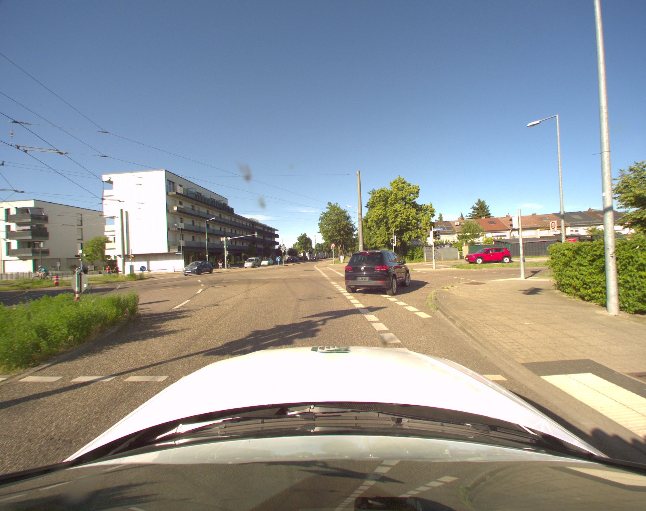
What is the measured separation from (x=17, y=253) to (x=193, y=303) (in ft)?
193

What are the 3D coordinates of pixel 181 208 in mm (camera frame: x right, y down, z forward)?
(-24314, -7472, 40359)

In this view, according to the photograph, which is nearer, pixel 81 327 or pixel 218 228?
pixel 81 327

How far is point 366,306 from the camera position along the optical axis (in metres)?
6.84

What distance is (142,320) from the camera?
5872 millimetres

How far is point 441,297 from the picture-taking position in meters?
7.46

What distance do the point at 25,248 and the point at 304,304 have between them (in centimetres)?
6377

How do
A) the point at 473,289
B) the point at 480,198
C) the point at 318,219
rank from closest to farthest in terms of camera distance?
1. the point at 473,289
2. the point at 318,219
3. the point at 480,198

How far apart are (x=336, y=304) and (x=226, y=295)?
467 centimetres

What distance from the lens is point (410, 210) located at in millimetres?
29126

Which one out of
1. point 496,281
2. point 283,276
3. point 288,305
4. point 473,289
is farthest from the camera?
point 283,276

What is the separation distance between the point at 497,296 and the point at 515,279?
6550 millimetres

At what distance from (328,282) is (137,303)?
334 inches

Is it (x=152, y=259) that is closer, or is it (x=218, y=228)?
(x=152, y=259)

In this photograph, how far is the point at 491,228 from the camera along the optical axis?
4994 centimetres

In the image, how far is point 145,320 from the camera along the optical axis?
5.89 metres

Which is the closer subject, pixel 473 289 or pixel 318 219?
pixel 473 289

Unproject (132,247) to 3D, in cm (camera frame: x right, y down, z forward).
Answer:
(-3162, -100, 3928)

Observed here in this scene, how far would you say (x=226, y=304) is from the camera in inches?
300

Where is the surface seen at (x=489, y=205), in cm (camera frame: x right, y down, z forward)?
(4722, -1380, 7045)

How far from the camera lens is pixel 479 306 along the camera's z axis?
19.5 feet

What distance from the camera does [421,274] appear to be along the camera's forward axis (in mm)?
16067

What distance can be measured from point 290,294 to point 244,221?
64838 millimetres
